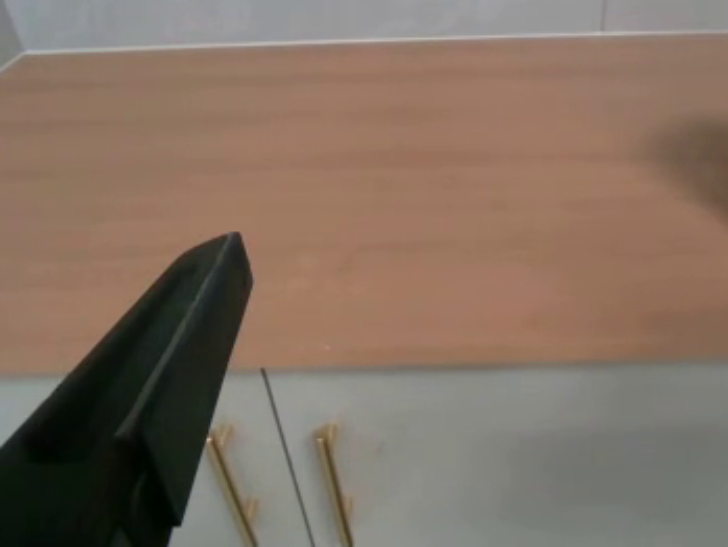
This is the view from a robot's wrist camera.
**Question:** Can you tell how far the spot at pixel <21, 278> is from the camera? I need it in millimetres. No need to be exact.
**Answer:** 549 mm.

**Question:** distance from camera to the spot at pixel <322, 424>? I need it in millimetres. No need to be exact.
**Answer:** 498 mm.

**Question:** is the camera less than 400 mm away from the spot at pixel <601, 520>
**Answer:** No.

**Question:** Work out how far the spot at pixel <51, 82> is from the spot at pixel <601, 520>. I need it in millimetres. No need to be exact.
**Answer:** 805 mm.

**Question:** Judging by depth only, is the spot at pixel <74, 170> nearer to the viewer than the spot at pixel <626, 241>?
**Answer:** No.

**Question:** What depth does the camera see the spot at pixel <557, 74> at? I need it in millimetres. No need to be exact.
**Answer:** 805 mm.

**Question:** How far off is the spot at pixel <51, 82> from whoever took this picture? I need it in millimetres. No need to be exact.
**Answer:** 885 mm.

